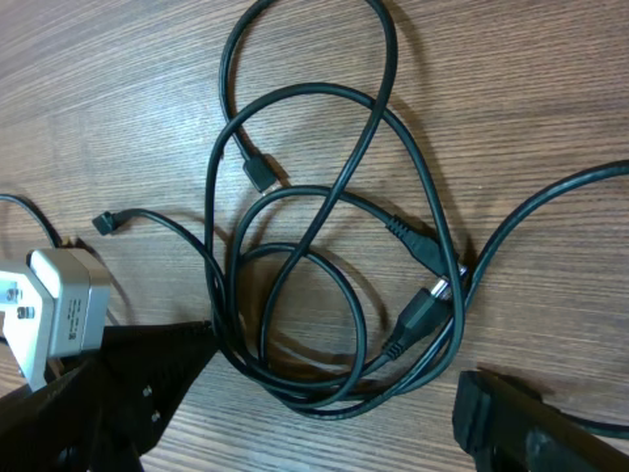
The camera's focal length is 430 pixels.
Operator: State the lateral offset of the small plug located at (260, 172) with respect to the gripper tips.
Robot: left 16mm
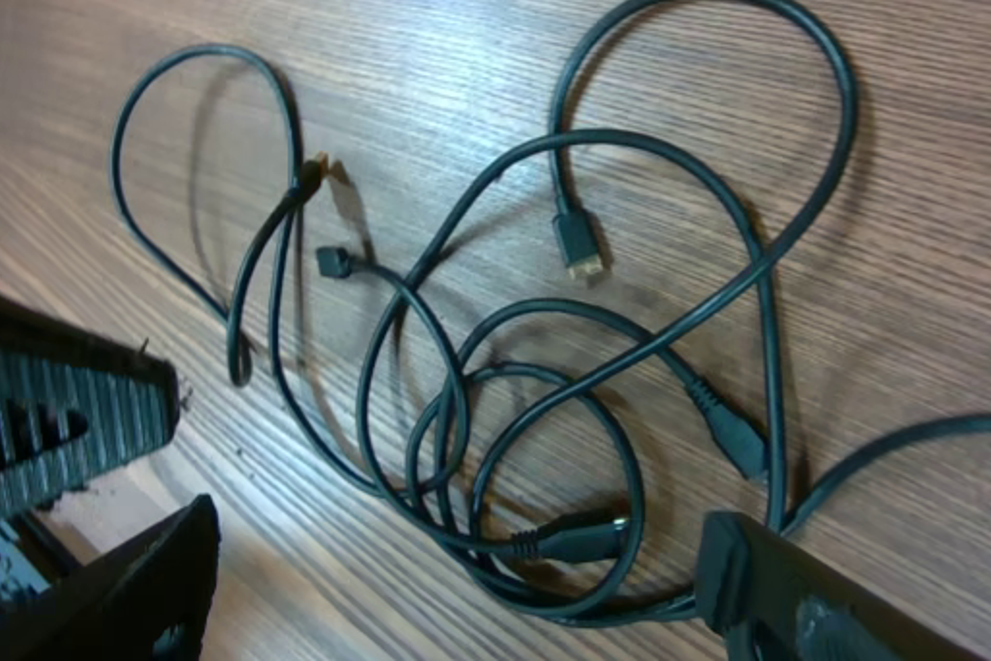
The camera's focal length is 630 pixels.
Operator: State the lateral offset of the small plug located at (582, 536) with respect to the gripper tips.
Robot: right 42mm
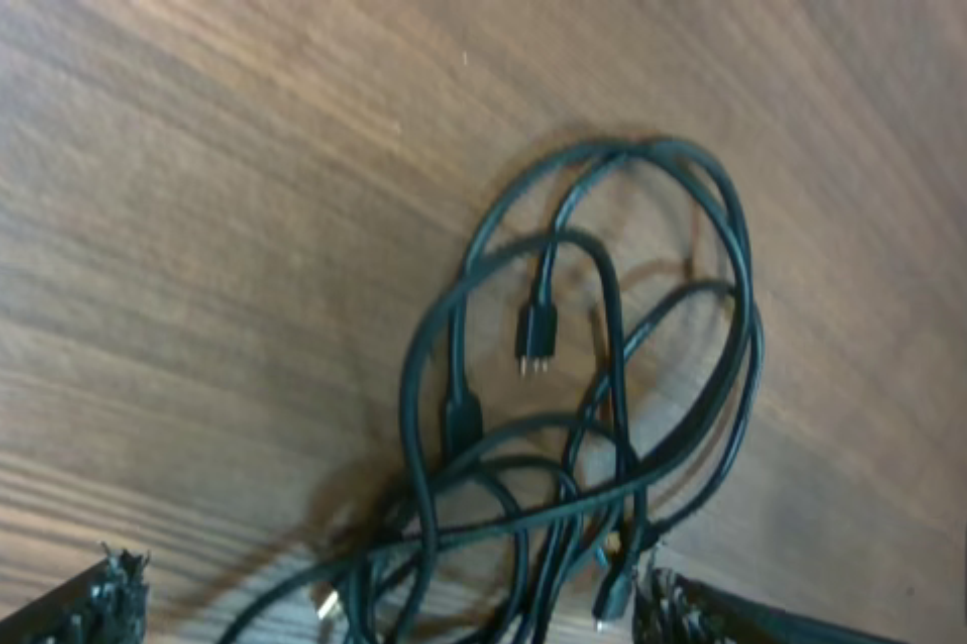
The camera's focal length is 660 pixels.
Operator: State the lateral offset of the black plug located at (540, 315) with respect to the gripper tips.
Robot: right 54mm
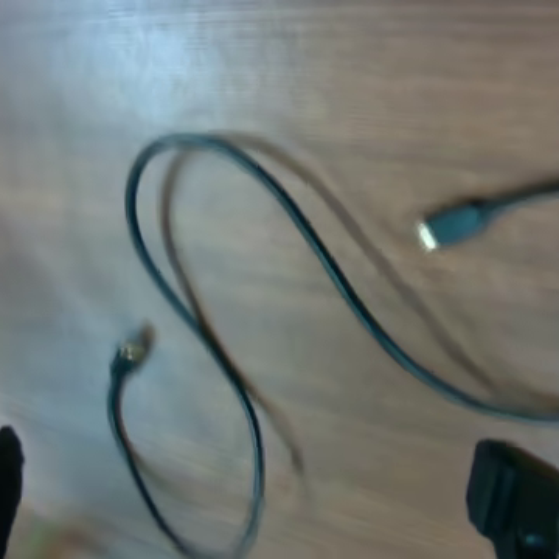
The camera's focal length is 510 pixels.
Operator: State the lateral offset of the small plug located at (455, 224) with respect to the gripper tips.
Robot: right 85mm
